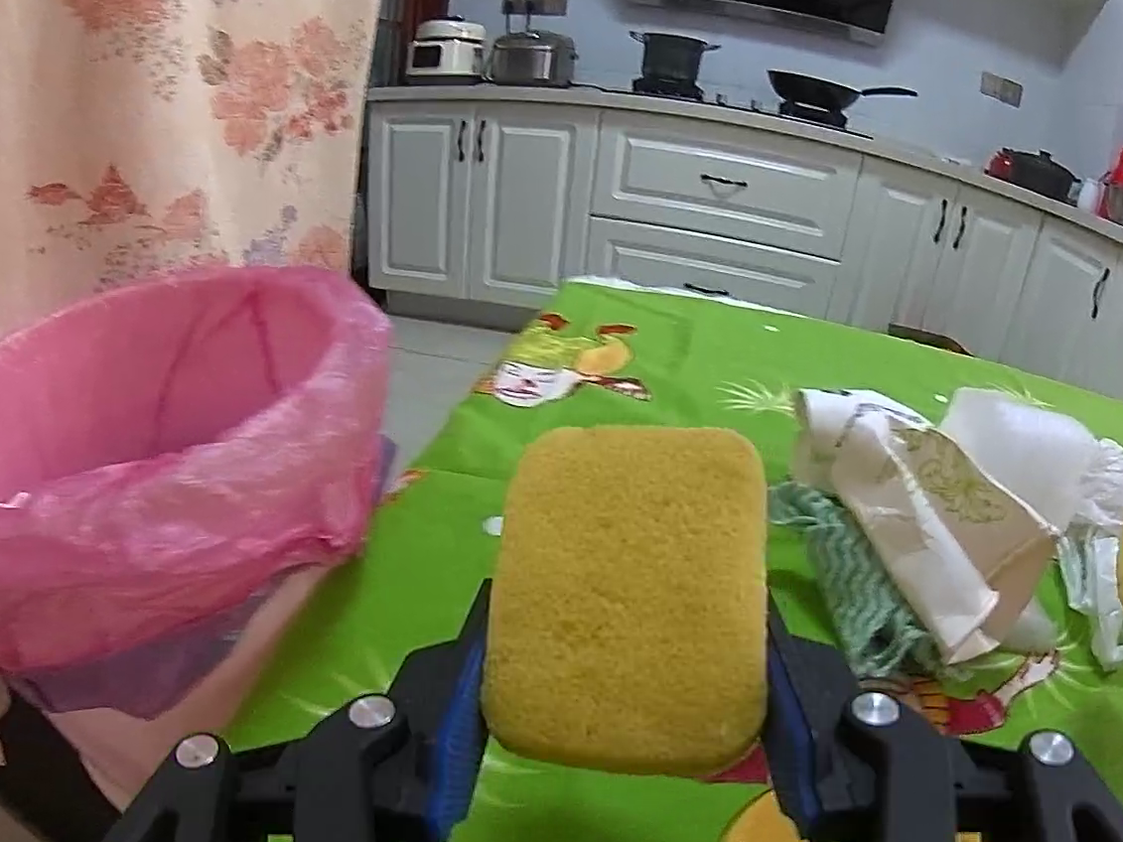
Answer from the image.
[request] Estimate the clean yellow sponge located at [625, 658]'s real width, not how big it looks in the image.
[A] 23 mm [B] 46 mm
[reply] [B]
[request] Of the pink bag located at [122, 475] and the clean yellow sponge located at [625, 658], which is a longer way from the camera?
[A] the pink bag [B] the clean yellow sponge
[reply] [A]
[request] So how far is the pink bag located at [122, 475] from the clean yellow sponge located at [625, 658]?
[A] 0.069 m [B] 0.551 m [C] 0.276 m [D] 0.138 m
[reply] [D]
